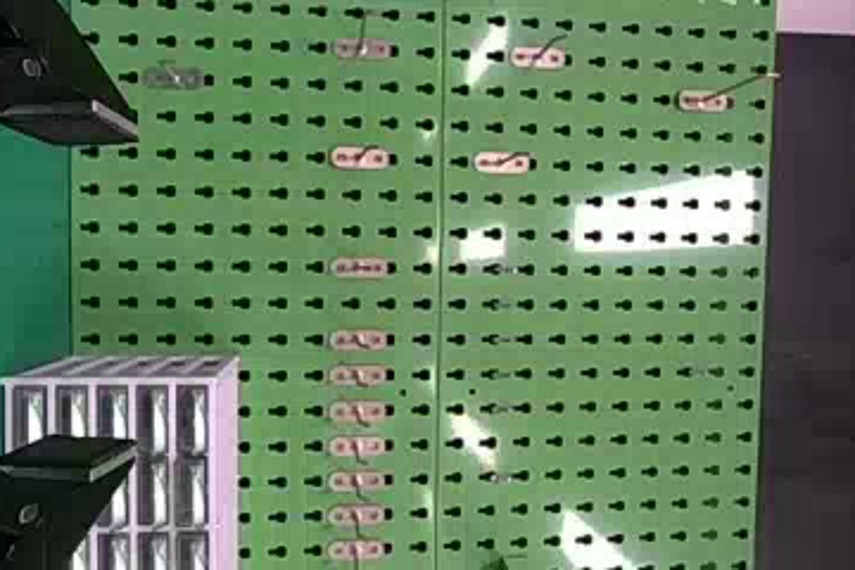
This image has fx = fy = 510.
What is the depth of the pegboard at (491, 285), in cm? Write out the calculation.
Real size: about 97.9 cm
Edges: (74, 285), (763, 285)
Size in the image = 763 - 74 = 689 px
Depth = focal length * real size / size in the image = 510 * 97.9 / 689 = 72.5 cm
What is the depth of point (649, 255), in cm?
73.9
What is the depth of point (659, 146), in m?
0.734
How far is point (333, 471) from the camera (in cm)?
71.2
